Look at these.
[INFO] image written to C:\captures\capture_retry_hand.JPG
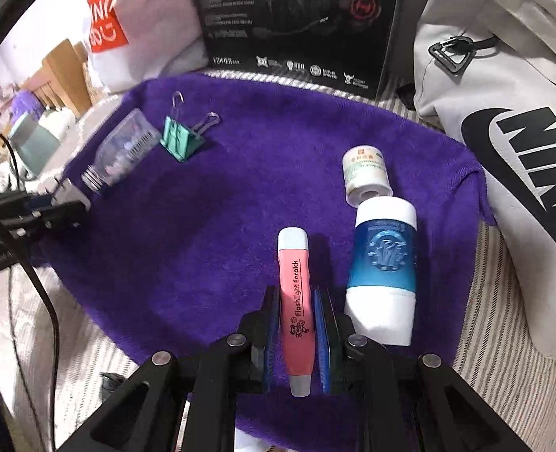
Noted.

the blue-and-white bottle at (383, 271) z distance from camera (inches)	4.0
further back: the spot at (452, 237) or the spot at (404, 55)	spot at (404, 55)
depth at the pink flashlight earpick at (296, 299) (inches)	4.5
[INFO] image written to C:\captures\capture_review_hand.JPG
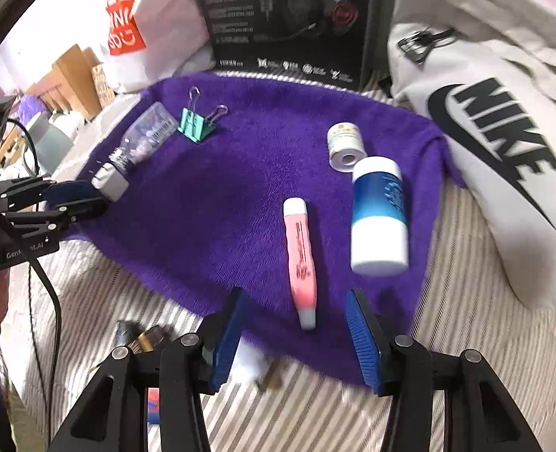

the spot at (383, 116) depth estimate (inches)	7.2
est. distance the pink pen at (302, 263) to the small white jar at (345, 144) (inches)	3.7
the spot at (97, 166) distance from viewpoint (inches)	8.3
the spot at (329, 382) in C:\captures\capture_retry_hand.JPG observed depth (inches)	2.5
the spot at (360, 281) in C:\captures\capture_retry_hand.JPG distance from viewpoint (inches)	4.2
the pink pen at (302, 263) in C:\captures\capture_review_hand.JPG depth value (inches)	5.9
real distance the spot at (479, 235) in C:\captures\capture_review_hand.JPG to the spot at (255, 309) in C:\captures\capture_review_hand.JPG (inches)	7.5
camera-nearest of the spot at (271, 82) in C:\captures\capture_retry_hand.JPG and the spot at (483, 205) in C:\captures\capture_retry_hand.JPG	spot at (483, 205) in C:\captures\capture_retry_hand.JPG
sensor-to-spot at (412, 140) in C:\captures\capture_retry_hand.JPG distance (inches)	5.7
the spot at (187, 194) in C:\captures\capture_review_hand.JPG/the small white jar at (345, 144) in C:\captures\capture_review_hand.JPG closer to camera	small white jar at (345, 144) in C:\captures\capture_review_hand.JPG
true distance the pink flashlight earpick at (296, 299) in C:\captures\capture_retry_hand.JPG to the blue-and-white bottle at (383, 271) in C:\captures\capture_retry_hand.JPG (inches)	1.7
